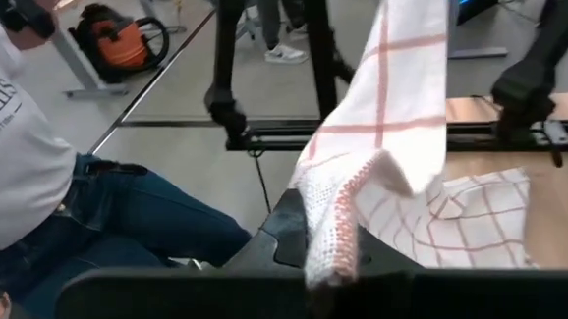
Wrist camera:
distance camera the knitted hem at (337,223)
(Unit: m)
approx. 0.081 m
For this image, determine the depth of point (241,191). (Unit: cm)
approx. 172.1 cm
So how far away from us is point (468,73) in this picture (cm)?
approx. 212.0 cm
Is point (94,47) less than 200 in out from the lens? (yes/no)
yes
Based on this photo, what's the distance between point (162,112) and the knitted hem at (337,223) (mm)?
approx. 2585 mm
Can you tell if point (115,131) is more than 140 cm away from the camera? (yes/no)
yes
